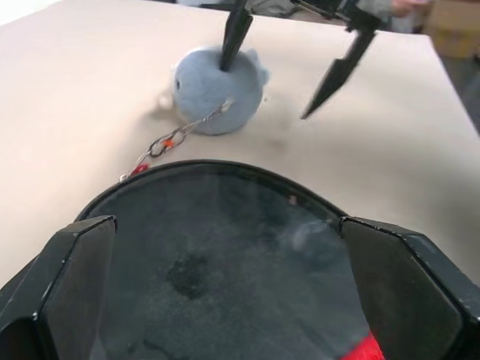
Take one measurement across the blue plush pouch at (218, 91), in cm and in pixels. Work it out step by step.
Actual size ≈ 7.7 cm
Edge pixels: (173, 88), (262, 95)
Apparent size = √((262 − 173)² + (95 − 88)²) = 89 px
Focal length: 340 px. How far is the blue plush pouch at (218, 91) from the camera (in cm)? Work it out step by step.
Depth = focal length × actual size ÷ apparent size = 340 × 7.7 ÷ 89 = 29.4 cm
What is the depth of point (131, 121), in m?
0.311
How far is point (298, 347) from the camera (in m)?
0.172
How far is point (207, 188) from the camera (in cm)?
22.9
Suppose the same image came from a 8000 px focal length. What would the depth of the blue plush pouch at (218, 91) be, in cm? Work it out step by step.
Depth = focal length × actual size ÷ apparent size = 8000 × 7.7 ÷ 89 = 692.1 cm
